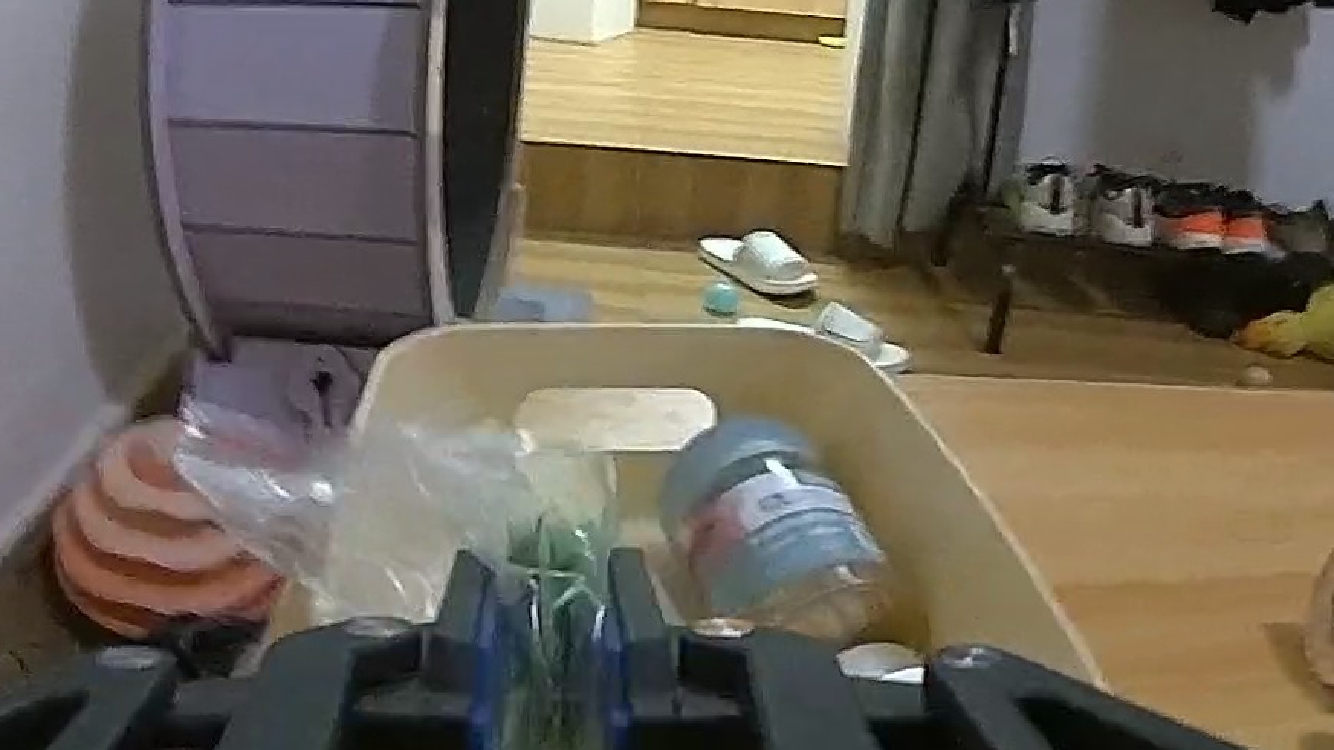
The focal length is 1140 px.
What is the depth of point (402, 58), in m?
0.97
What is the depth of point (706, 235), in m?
2.17
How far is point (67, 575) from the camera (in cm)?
94.1
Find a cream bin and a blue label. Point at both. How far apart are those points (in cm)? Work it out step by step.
Cream bin: at (963, 494), depth ≈ 24.4 cm
Blue label: at (764, 524), depth ≈ 27.7 cm
Offset in the image plane ≈ 4.2 cm
Depth offset = 27.7 - 24.4 = 3.3 cm
Distance = √(offset in the image plane² + depth offset²) = √(4.2² + 3.3²) = 5.3 cm
